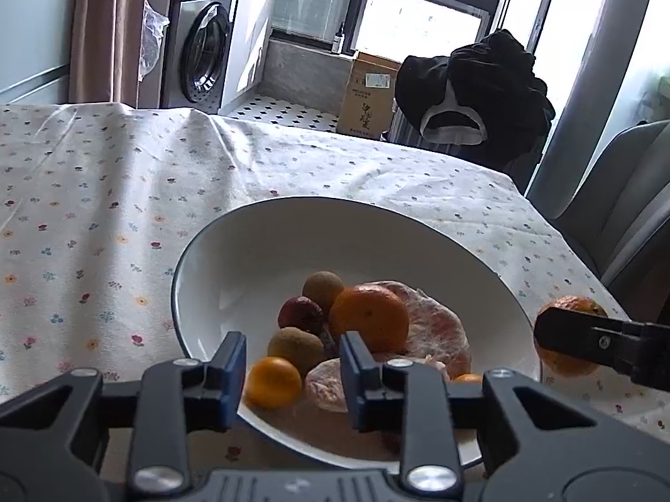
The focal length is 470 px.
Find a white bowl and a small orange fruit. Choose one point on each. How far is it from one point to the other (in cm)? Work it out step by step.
White bowl: pixel (253, 258), depth ≈ 28.3 cm
Small orange fruit: pixel (368, 310), depth ≈ 23.7 cm
Gap in the image plane ≈ 6.7 cm
Depth gap = 28.3 - 23.7 = 4.6 cm
Total distance = √(gap in the image plane² + depth gap²) = √(6.7² + 4.6²) = 8.1 cm
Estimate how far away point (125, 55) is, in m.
1.207
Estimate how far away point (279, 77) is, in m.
2.819
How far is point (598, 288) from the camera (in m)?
0.380
